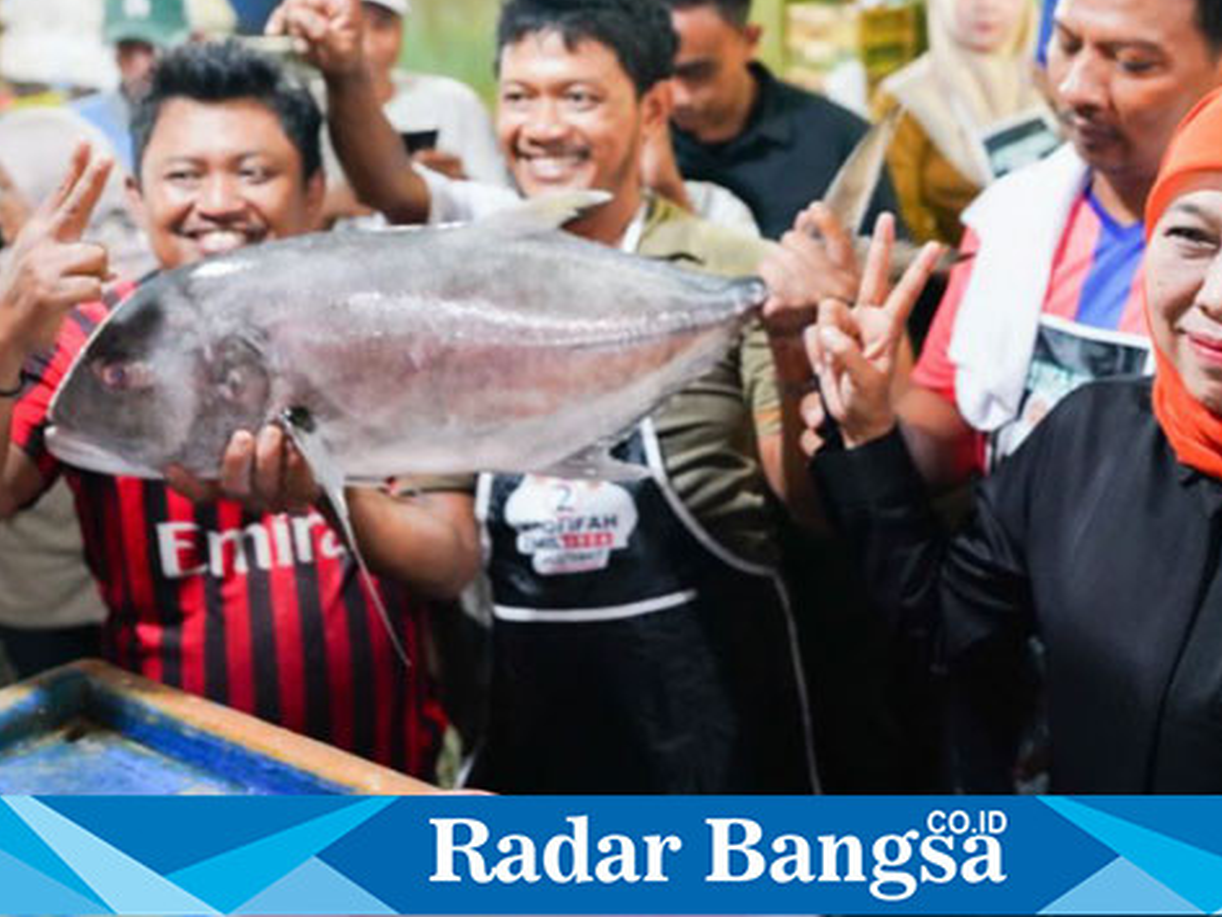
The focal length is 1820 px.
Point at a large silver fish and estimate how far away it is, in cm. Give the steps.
Position in the image: (399, 350)
Opposite edges: (63, 382), (752, 314)
Size in pixels = √((752 − 63)² + (382 − 314)²) = 692 px
Physical size ≈ 60.5 cm
Distance = focal length × physical size / size in pixels = 1820 × 60.5 / 692 = 159.1 cm
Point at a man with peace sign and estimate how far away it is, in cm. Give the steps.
Position in the image: (195, 537)
Opposite edges: (86, 148), (309, 734)
Size in pixels = √((309 − 86)² + (734 − 148)²) = 627 px
Physical size ≈ 58.0 cm
Distance = focal length × physical size / size in pixels = 1820 × 58.0 / 627 = 168.4 cm
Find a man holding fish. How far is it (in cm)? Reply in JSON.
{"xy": [713, 462], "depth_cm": 182.5}
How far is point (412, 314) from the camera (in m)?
1.59
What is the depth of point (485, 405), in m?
1.60
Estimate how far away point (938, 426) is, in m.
1.83
